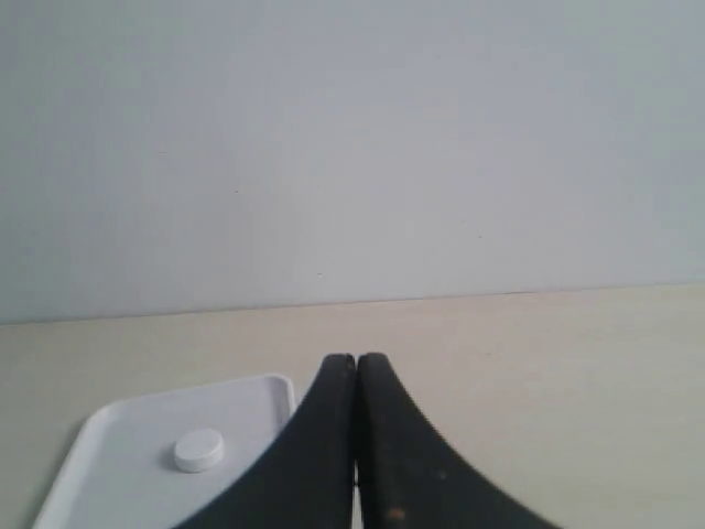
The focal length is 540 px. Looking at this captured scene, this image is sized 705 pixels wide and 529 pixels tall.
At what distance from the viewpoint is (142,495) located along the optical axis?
0.430 metres

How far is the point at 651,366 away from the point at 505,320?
161mm

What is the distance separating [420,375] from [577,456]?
0.168 metres

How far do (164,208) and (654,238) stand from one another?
62.1 cm

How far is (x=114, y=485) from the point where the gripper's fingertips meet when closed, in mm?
411

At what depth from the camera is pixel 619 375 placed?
20.98 inches

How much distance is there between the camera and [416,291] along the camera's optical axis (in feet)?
2.393

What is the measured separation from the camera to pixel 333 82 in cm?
62.5

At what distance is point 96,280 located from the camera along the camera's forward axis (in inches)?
29.12

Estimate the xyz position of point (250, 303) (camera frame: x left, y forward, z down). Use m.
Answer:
(0.137, 0.746, 0.083)

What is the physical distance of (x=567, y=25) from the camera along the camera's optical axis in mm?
594

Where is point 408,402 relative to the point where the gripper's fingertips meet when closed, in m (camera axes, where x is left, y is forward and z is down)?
(-0.008, -0.026, -0.006)

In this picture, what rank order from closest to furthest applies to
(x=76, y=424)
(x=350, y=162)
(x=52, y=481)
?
1. (x=52, y=481)
2. (x=76, y=424)
3. (x=350, y=162)

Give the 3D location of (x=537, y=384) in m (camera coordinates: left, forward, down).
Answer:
(-0.180, 0.527, 0.136)

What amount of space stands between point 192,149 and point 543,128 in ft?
1.376

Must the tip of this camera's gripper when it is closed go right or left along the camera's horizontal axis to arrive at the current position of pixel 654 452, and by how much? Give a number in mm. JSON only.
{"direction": "right", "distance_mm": 238}

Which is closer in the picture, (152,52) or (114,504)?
(114,504)

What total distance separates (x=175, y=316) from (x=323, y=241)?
0.231m

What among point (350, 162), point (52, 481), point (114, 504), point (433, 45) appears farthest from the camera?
point (350, 162)

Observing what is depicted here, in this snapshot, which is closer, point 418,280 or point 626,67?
point 626,67

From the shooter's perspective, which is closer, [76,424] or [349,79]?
[76,424]

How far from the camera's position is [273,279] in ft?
2.395

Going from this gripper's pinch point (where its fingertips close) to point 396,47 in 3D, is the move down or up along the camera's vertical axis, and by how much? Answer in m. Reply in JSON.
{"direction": "up", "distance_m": 0.251}

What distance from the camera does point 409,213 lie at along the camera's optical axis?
686 mm

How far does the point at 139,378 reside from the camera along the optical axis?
601 mm

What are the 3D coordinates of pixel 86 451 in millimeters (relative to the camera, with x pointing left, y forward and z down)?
(233, 483, 183)

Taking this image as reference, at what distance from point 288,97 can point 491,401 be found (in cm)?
39.8
